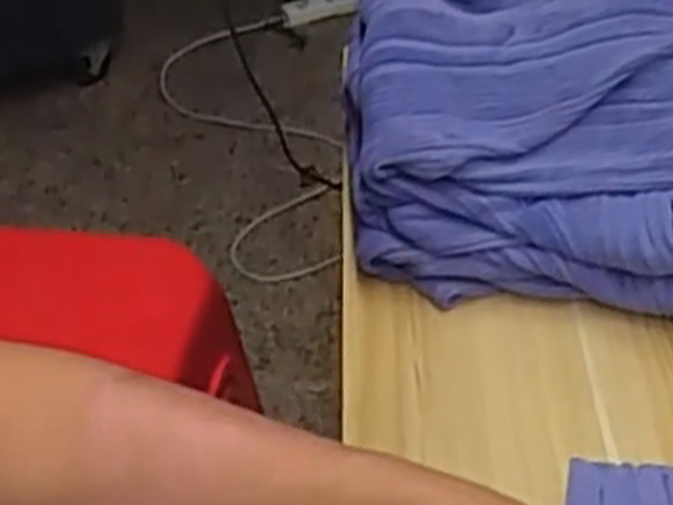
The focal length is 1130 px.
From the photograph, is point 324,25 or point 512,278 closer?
point 512,278

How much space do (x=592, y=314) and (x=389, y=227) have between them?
128 millimetres

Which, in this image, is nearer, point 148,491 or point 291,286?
point 148,491

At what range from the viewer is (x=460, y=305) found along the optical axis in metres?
0.67

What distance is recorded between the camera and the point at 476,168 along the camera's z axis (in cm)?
64.6

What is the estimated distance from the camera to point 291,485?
0.42 metres

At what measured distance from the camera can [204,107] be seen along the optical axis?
2056 millimetres

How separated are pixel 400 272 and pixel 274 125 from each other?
51.89 inches

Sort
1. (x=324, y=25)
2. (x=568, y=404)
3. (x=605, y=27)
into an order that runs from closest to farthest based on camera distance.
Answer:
1. (x=568, y=404)
2. (x=605, y=27)
3. (x=324, y=25)

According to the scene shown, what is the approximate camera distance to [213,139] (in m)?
1.98

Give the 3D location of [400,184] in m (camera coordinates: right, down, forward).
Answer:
(0.037, -0.039, 0.646)

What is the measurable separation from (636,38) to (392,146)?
16.5 cm

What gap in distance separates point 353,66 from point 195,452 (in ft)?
1.13

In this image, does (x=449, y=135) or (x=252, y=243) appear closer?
(x=449, y=135)

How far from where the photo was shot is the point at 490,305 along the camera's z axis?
26.28 inches

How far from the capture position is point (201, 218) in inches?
72.42

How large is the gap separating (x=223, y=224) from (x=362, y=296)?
1157mm

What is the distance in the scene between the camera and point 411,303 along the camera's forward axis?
68.0 centimetres

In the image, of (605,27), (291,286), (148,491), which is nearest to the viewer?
(148,491)

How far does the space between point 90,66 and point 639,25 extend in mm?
1548

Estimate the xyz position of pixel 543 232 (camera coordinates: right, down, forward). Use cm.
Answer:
(11.8, -1.1, 64.0)

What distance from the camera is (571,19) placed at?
27.10 inches

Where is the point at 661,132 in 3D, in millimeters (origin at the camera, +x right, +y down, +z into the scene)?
(191, -70, 652)
